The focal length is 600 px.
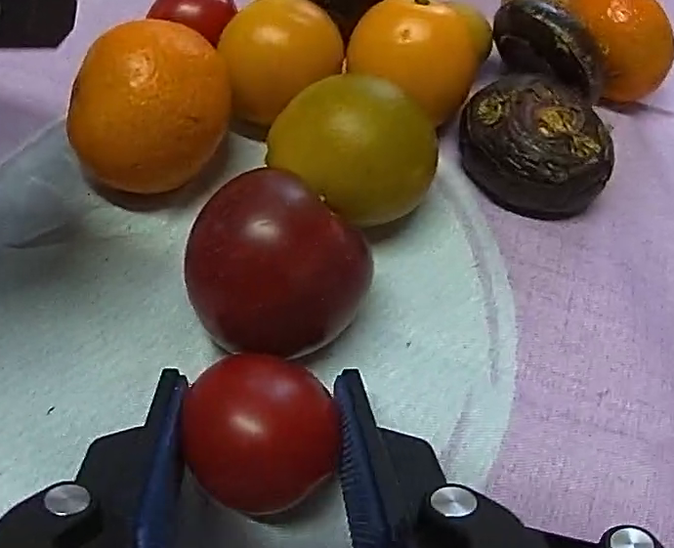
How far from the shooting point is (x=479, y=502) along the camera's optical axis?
82 millimetres

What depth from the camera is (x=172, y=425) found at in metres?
0.102

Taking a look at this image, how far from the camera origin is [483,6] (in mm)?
217

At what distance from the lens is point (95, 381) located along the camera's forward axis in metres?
0.128

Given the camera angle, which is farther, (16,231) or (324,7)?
(324,7)

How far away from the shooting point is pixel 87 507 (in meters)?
0.074

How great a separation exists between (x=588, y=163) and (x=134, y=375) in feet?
0.409

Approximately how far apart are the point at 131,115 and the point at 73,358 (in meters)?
0.058

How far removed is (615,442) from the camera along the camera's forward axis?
12.9 centimetres

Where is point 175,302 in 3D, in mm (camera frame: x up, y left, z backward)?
(-7, 38, -140)

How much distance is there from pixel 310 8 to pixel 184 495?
0.424 feet

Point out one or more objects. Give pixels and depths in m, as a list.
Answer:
- small red tomato [260,433]: 0.100 m

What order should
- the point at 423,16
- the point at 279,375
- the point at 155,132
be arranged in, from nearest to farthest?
the point at 279,375 < the point at 155,132 < the point at 423,16

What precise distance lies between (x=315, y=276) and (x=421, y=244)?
5.0cm

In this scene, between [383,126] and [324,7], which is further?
[324,7]

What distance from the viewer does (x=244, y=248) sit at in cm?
11.3

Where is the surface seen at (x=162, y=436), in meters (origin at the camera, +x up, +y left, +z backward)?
(-0.028, 0.029, -0.097)

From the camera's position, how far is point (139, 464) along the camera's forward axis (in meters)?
0.089
